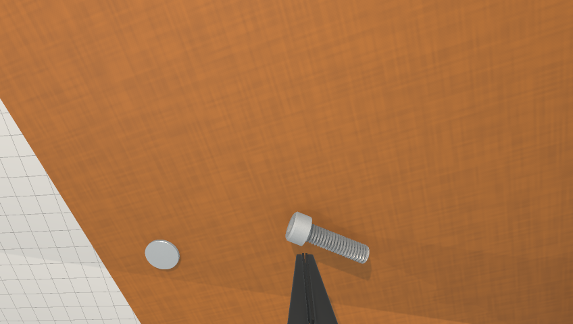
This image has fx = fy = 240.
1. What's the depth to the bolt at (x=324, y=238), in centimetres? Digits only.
14.8
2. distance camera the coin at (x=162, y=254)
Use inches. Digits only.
6.7
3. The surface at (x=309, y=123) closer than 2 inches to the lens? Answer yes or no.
no
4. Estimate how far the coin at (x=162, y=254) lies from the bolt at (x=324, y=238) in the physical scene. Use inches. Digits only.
4.5
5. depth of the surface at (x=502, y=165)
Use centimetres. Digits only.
14.4
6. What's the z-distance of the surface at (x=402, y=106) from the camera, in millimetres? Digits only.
136
